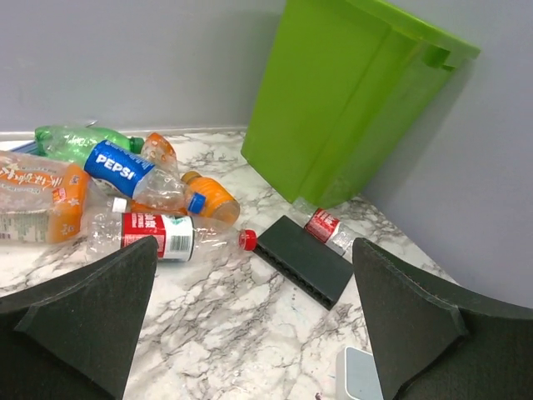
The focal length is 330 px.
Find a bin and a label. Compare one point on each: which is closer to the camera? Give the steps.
Bin: pixel (356, 67), depth ≈ 49.6 cm
Label: pixel (110, 162), depth ≈ 45.0 cm
Compare the depths: 45.0 < 49.6
Closer: label
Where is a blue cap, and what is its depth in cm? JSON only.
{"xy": [196, 203], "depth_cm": 48.0}
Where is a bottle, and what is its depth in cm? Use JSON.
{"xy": [222, 207], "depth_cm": 50.6}
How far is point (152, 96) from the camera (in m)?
0.657
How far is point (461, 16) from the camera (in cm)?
62.7
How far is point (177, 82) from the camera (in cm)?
67.0
